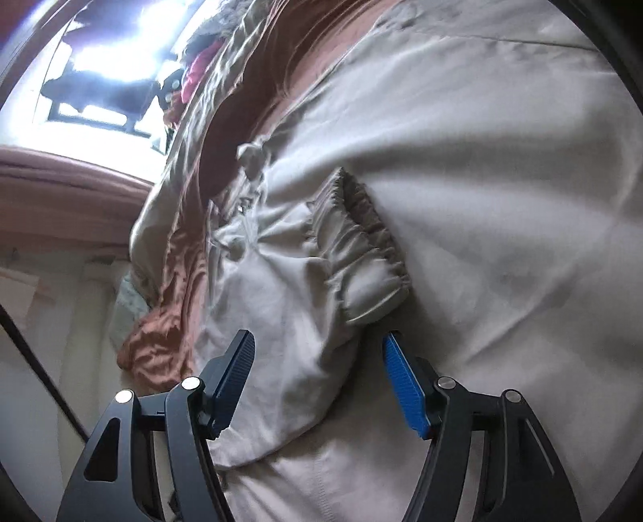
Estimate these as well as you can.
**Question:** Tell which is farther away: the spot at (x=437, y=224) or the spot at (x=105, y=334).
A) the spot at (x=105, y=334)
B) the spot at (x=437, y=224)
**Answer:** A) the spot at (x=105, y=334)

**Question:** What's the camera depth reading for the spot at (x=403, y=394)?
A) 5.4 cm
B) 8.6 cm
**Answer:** B) 8.6 cm

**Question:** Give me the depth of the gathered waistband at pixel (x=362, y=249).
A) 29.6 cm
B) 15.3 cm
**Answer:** B) 15.3 cm

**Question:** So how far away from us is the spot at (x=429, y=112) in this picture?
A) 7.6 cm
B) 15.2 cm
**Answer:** B) 15.2 cm

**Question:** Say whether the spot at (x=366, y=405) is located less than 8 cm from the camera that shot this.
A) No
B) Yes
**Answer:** A) No

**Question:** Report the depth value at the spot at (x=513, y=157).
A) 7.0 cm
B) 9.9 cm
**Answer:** B) 9.9 cm

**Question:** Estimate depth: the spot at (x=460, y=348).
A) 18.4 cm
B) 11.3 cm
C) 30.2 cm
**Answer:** B) 11.3 cm

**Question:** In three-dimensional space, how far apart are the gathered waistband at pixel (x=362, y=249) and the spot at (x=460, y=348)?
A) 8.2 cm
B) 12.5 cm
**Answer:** A) 8.2 cm

